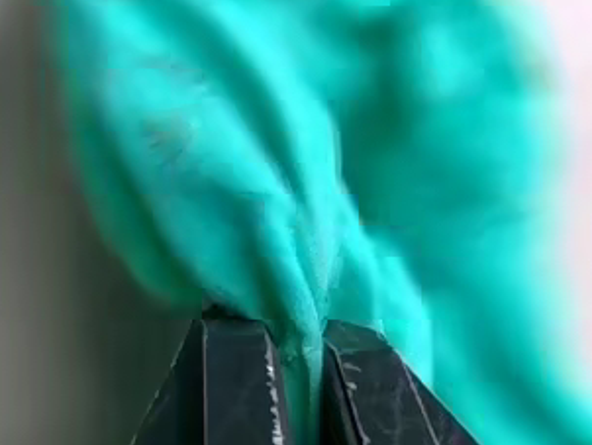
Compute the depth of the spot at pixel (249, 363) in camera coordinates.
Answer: 7.3 cm
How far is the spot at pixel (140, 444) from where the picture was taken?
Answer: 6.6 cm
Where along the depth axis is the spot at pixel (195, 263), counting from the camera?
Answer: 8.6 cm
